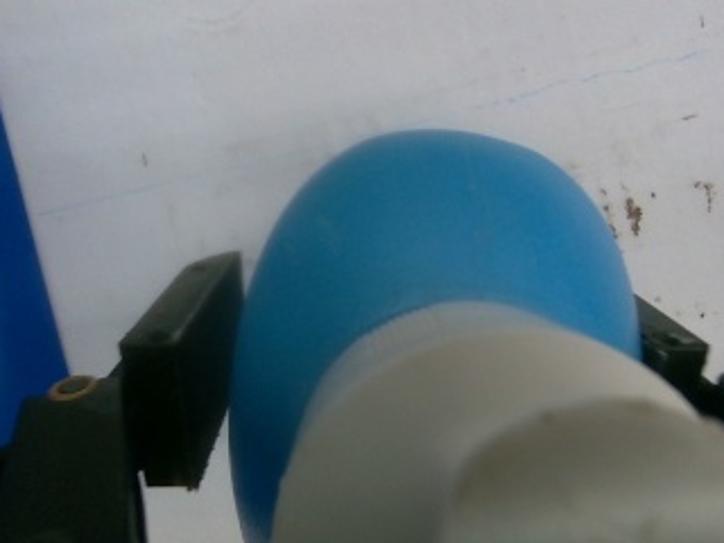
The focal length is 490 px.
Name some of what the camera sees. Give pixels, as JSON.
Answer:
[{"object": "blue bottle", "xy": [437, 295]}]

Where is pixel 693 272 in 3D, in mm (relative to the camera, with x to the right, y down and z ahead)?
(148, 1, 225)

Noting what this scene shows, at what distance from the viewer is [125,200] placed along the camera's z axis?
0.21 meters

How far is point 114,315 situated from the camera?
21.8 cm

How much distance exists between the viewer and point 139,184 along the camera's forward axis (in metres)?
0.21

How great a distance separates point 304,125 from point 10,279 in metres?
0.14

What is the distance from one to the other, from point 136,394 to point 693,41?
253 millimetres

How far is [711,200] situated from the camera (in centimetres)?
22.2

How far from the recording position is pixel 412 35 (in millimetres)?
210

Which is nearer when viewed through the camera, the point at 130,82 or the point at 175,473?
the point at 175,473

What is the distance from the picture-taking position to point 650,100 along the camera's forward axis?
0.22 m

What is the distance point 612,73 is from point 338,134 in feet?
0.40

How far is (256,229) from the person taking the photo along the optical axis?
216 millimetres

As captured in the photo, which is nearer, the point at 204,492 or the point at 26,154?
the point at 26,154

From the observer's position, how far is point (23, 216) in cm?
20.8

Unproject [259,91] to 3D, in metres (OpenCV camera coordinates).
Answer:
(-0.045, -0.078, 0.210)

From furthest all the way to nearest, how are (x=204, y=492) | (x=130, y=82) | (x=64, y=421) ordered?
(x=204, y=492), (x=130, y=82), (x=64, y=421)
